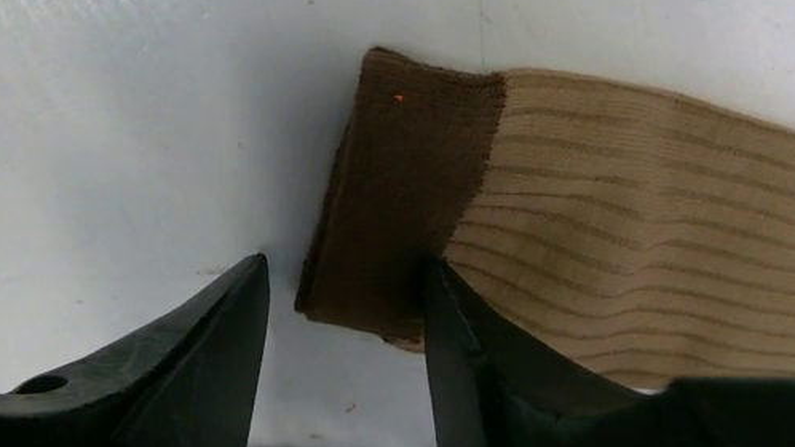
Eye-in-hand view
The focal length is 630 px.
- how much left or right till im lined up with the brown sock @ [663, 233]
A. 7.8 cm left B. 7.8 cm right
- B
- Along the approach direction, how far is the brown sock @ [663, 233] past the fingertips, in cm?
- 1.0 cm.
